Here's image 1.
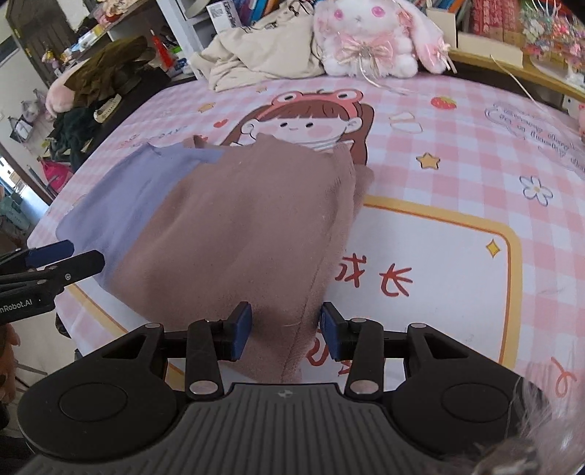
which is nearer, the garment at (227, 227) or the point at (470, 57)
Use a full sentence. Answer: Looking at the garment at (227, 227) and the point at (470, 57), the camera sits closer to the garment at (227, 227).
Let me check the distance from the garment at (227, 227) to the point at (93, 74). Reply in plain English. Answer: Straight-line distance, the garment at (227, 227) to the point at (93, 74): 77.6 cm.
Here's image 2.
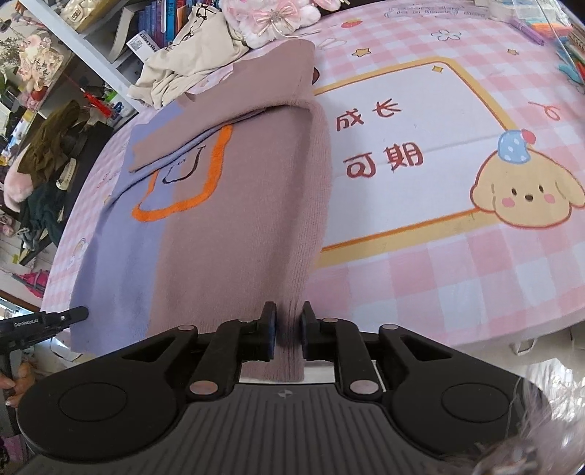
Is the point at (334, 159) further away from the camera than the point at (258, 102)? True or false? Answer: False.
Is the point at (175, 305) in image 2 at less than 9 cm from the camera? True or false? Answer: False.
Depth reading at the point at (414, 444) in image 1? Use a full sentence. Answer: The point at (414, 444) in image 1 sits 3.6 cm from the camera.
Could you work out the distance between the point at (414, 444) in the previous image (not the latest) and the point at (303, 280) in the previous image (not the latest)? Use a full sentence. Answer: The Euclidean distance from the point at (414, 444) in the previous image (not the latest) to the point at (303, 280) in the previous image (not the latest) measures 12.5 cm.
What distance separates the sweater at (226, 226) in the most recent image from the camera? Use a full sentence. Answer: Along the camera's viewing axis, the sweater at (226, 226) in the most recent image is 20.3 cm out.
